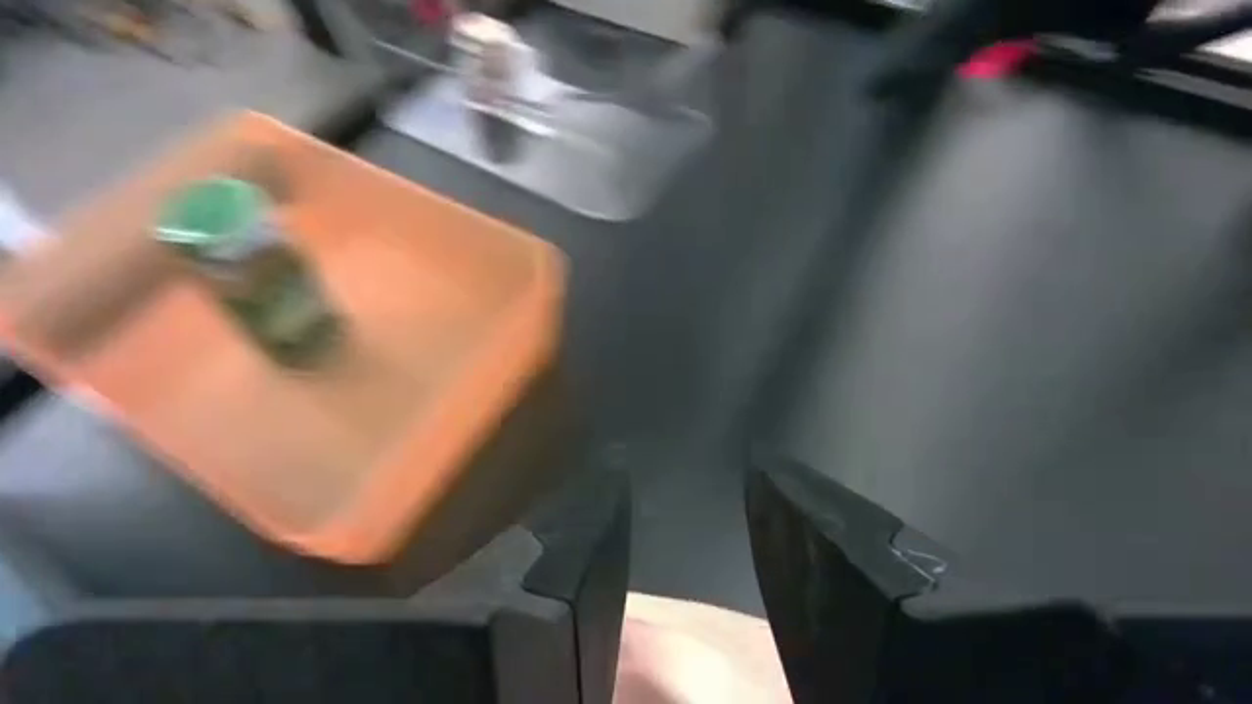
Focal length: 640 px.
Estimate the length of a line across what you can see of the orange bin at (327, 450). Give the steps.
Actual span ≈ 26.2 cm
Edge pixels: (119, 183), (480, 445)
Span in pixels = √((480 − 119)² + (445 − 183)²) = 446 px
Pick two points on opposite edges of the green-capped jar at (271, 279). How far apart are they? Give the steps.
Actual span ≈ 10.7 cm
Edge pixels: (186, 189), (333, 343)
Span in pixels = √((333 − 186)² + (343 − 189)²) = 213 px
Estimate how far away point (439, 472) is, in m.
0.321
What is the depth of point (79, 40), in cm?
205.5
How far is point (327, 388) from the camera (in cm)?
36.3
